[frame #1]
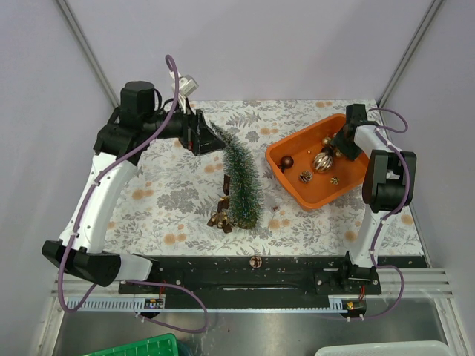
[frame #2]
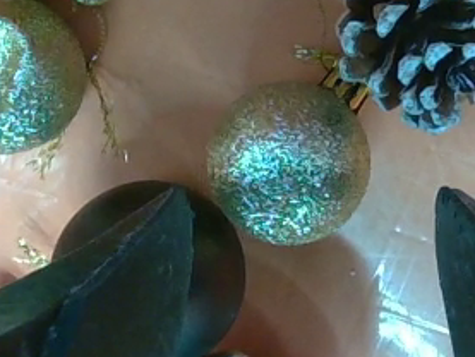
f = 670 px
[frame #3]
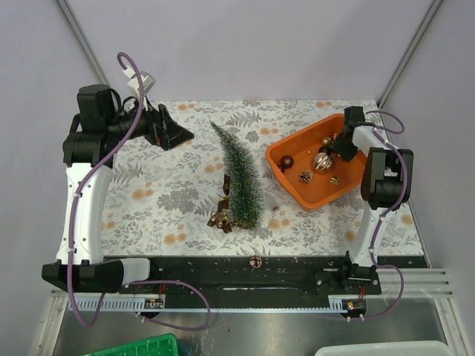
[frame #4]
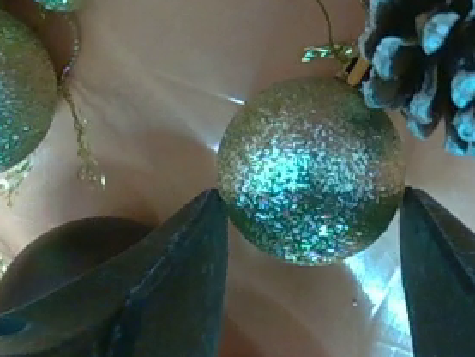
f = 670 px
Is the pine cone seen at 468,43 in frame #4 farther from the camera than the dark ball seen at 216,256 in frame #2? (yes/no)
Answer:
No.
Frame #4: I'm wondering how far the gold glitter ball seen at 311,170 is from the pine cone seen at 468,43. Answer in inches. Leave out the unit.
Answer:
1.6
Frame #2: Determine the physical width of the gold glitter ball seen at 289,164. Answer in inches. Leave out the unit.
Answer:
1.4
